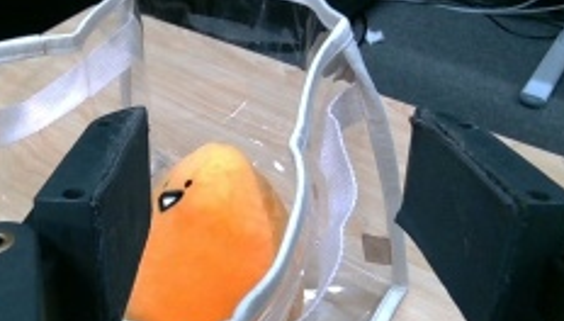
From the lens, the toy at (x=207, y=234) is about 27.8 centimeters away.
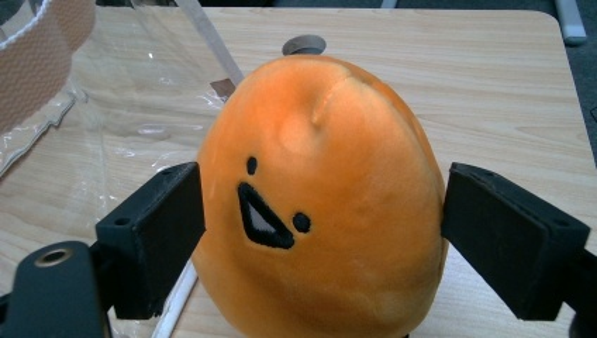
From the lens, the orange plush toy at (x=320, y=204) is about 8.6 centimeters away.
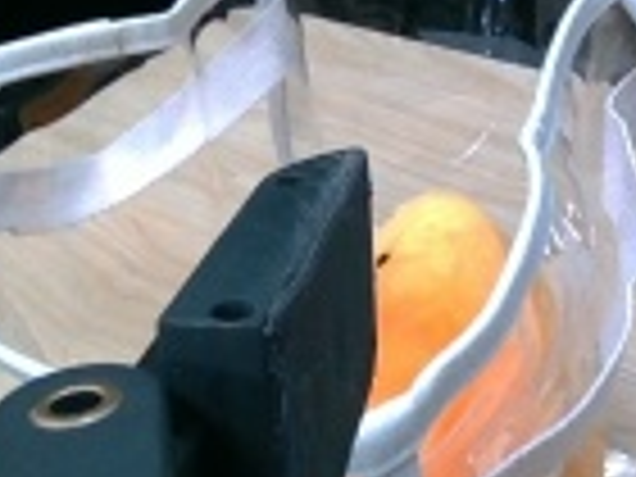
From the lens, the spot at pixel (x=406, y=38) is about 42.0 centimeters away.
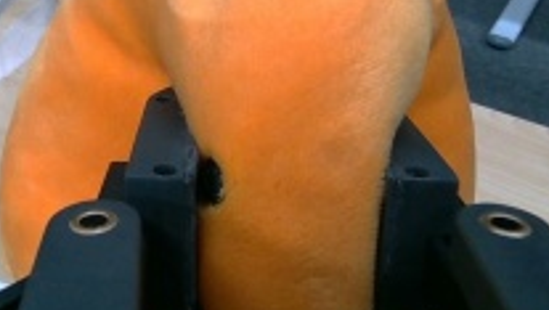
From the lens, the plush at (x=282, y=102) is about 7.5 centimeters away.
